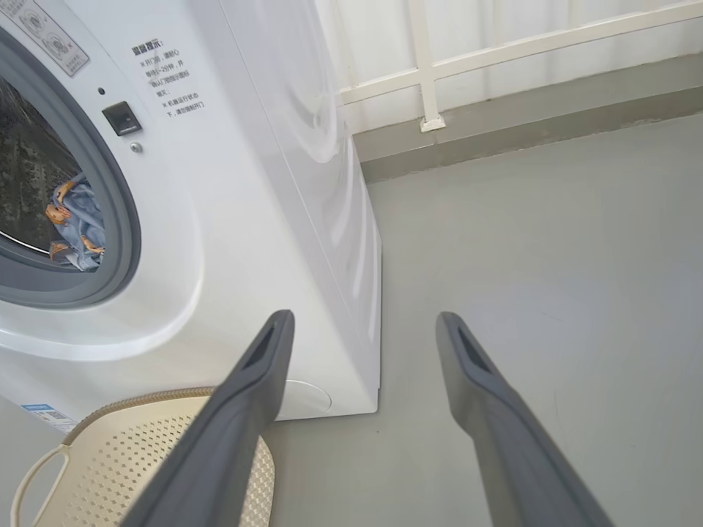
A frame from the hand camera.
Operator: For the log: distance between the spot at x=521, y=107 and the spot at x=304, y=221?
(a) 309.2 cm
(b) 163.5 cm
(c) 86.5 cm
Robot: (c) 86.5 cm
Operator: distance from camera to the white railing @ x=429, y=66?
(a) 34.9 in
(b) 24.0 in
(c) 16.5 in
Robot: (a) 34.9 in
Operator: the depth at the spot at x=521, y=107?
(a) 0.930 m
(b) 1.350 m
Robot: (a) 0.930 m
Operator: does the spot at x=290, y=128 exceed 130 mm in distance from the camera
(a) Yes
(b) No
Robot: (a) Yes
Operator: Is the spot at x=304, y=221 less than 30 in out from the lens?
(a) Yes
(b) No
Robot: (a) Yes
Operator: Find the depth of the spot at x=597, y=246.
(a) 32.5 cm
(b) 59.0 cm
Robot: (b) 59.0 cm
